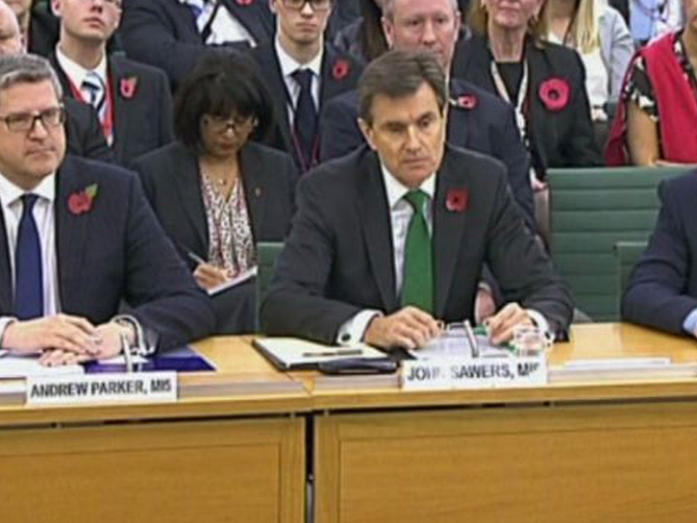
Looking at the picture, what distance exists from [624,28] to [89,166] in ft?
16.3

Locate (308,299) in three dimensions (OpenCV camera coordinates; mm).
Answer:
(-90, 86, 8955)

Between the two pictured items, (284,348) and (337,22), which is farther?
(337,22)

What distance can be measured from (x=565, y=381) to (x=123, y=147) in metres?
4.53

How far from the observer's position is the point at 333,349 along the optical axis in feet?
27.9

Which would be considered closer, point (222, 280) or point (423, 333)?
point (423, 333)

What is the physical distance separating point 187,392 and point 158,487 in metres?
0.20

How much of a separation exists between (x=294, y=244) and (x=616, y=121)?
3582 millimetres

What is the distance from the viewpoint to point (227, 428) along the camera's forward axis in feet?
25.0

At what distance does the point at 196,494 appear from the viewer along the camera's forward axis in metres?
7.60

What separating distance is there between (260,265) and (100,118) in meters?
2.40

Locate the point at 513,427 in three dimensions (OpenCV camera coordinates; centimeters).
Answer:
(32, 33, 782)

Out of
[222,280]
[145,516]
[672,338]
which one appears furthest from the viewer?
[222,280]

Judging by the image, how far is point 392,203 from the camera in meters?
9.45

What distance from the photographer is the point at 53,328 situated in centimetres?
818

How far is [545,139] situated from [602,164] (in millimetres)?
253

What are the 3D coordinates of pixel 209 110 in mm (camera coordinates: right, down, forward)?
(-400, -435, 11482)

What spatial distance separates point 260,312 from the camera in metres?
9.22

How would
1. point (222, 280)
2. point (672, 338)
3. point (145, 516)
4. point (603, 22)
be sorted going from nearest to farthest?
1. point (145, 516)
2. point (672, 338)
3. point (222, 280)
4. point (603, 22)

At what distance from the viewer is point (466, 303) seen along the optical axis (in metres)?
9.59

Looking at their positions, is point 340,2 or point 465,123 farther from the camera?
point 340,2

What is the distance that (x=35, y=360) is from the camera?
26.7 ft

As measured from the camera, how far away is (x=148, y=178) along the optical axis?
1150cm
